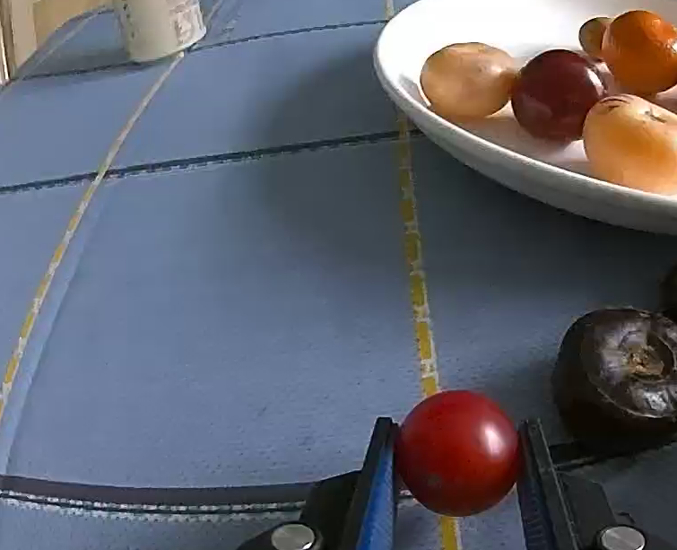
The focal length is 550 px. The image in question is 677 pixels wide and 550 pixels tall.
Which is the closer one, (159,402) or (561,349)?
(561,349)

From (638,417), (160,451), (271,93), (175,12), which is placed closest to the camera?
(638,417)

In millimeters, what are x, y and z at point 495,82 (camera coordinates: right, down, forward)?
(64, -83, 218)

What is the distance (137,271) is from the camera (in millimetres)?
217

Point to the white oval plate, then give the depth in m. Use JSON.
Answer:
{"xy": [637, 214], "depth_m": 0.156}

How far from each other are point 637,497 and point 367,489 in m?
0.081

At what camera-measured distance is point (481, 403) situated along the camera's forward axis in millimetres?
112

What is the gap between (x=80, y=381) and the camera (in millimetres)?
182

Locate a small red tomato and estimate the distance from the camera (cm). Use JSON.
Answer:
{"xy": [457, 452], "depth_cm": 10.5}

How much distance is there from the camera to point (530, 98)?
20.5 centimetres

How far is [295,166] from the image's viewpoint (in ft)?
0.821

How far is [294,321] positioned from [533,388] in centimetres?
8.1

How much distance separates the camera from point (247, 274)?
0.205 m

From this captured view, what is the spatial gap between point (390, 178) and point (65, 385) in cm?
15.5

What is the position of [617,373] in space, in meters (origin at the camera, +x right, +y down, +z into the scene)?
(0.071, 0.026, 0.127)

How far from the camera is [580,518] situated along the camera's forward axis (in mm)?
80

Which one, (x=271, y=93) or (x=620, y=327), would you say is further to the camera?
(x=271, y=93)

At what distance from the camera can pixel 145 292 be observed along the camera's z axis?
0.208m

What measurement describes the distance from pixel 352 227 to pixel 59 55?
1.308ft
